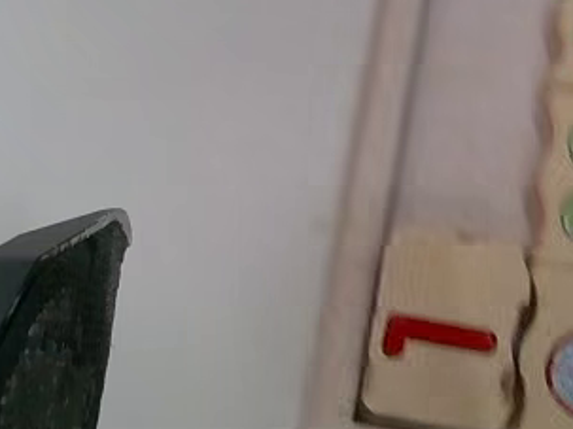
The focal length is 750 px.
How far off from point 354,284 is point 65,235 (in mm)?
72

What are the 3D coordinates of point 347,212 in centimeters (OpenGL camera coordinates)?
(1.2, 0.0, -15.1)

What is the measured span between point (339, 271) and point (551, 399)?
45mm

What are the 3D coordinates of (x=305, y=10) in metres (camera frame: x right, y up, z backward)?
(0.004, 0.045, -0.162)

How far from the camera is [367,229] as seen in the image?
0.149m

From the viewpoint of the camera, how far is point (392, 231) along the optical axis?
148mm

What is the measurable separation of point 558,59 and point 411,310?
2.34 inches

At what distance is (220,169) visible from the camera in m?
0.158

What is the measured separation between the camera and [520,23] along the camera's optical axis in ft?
0.500

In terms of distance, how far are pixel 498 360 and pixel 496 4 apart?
0.073 metres

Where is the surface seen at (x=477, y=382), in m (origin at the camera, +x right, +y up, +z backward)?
(0.035, -0.031, -0.138)

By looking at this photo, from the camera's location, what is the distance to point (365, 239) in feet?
0.488

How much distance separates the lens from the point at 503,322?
0.139m

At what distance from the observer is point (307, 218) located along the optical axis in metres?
0.152

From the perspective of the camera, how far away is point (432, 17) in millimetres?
156

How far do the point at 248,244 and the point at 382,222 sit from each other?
2.8 cm

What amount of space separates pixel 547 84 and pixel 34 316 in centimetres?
11.4

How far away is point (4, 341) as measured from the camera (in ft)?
0.221
